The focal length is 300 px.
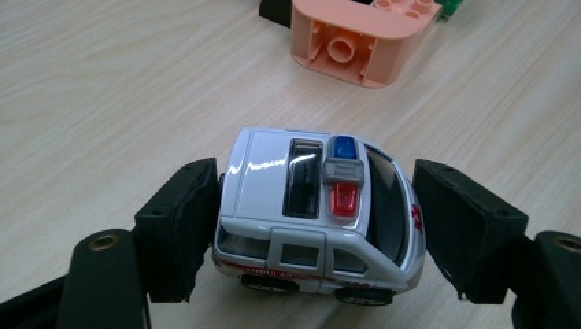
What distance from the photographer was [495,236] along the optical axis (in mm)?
67

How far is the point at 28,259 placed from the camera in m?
0.12

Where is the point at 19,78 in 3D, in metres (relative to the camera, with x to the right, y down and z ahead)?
(-0.146, -0.046, 0.160)

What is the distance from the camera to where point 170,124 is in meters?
0.15

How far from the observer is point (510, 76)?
16.3cm

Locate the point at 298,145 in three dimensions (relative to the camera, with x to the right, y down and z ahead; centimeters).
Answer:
(0.2, -0.5, 8.6)

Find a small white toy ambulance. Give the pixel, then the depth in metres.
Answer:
(315, 213), 0.075 metres

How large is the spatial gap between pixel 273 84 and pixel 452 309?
129 millimetres

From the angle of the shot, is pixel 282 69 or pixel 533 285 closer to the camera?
pixel 533 285

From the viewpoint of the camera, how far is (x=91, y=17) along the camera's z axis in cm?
18.4

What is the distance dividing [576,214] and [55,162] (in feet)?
0.76

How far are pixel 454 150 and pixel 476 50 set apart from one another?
0.07 metres

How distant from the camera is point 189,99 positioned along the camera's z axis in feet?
0.51

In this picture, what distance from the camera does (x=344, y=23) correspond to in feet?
0.44

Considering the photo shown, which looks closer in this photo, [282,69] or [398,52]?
[398,52]

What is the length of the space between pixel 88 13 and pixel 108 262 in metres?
0.19

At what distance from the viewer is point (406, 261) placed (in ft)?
0.24
